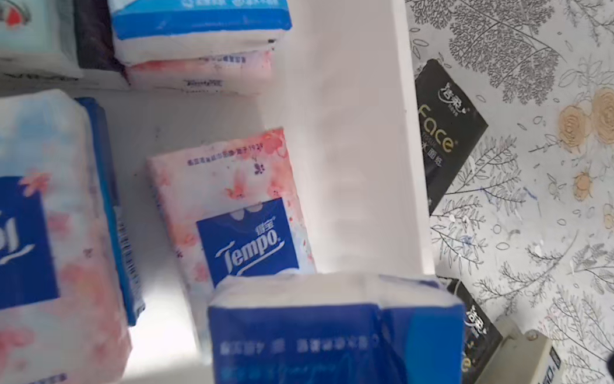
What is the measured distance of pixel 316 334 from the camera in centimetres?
6.2

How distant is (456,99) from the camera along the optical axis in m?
0.204

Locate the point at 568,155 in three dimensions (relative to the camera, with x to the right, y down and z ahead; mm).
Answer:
(183, -23, 267)

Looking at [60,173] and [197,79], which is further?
[197,79]

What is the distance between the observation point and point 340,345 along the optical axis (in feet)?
0.202

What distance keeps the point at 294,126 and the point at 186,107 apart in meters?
0.047

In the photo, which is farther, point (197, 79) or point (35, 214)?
point (197, 79)

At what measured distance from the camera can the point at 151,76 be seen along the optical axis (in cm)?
14.6

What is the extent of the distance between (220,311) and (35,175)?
0.233ft

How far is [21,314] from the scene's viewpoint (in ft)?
0.332

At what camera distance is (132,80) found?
151mm

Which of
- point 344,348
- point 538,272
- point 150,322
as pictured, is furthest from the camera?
point 538,272

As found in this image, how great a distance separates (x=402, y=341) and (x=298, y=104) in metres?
0.138

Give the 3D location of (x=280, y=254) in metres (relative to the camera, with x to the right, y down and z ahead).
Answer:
(-0.010, 0.023, 0.152)

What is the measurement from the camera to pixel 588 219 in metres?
0.274

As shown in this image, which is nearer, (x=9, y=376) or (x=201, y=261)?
(x=9, y=376)

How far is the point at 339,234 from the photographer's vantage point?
0.602 feet

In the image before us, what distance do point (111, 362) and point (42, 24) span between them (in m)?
0.083

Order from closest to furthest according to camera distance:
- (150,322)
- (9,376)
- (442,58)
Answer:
1. (9,376)
2. (150,322)
3. (442,58)

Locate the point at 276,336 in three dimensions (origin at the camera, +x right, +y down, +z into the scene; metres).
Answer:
(-0.005, 0.022, 0.062)

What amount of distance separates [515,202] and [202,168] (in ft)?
0.661

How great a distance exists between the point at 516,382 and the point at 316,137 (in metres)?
0.165

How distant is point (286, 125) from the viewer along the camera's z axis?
18.4 centimetres
